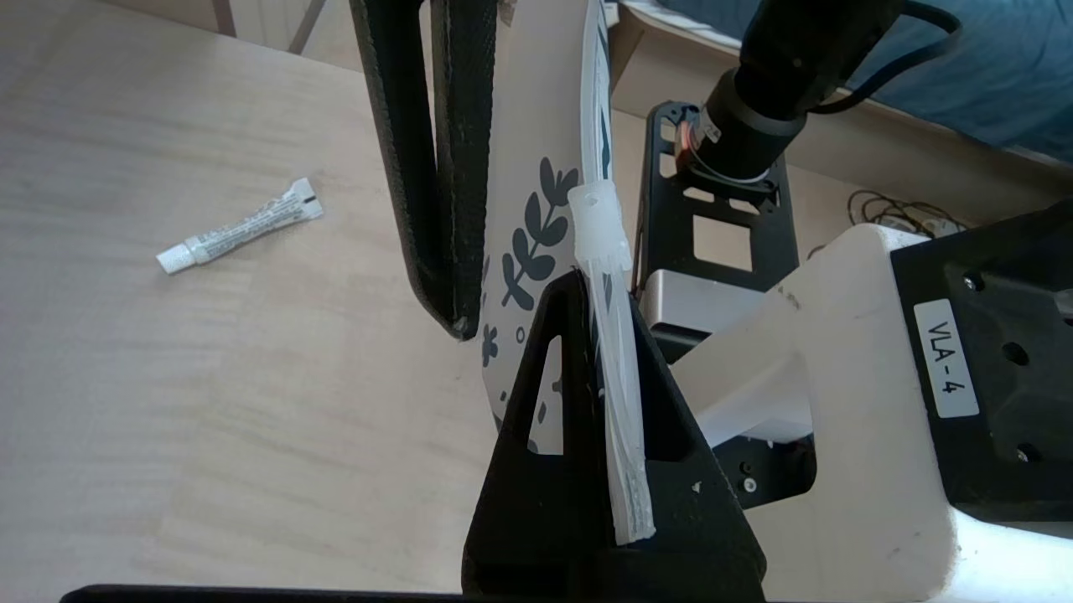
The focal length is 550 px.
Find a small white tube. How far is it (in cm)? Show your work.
Position in the image: (288, 210)
Opposite edges: (158, 259), (315, 195)
Size in pixels = √((315 − 158)² + (259 − 195)²) = 170 px
Actual size ≈ 7.5 cm
Distance from the camera = focal length × actual size / size in pixels = 550 × 7.5 / 170 = 24.3 cm
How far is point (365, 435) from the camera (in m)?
0.24
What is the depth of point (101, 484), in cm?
20.2
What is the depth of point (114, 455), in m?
0.21
